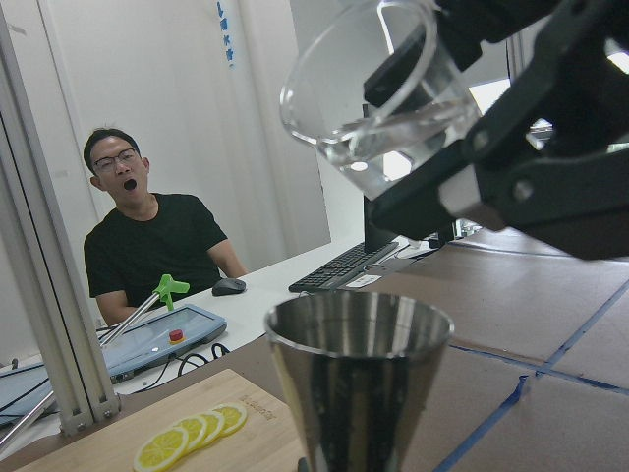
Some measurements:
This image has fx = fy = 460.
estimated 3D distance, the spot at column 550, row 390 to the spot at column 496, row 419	3.0 inches.
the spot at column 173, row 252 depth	65.2 inches.
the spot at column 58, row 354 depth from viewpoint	21.3 inches.
